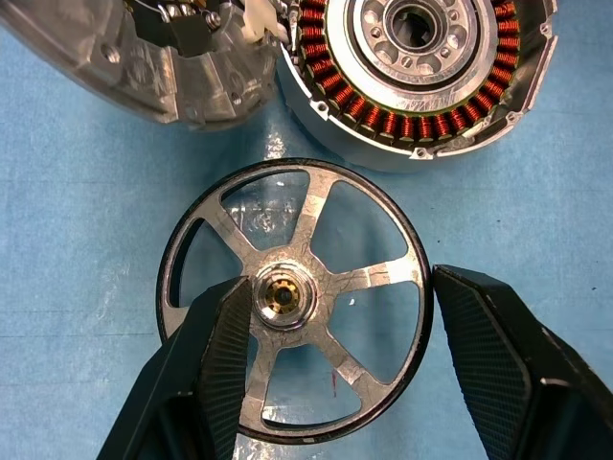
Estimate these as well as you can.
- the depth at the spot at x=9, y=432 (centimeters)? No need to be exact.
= 13
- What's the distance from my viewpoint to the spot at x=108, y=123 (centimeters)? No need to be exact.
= 14
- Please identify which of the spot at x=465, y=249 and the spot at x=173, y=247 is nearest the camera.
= spot at x=173, y=247
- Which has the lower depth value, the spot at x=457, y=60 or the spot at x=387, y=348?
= spot at x=457, y=60
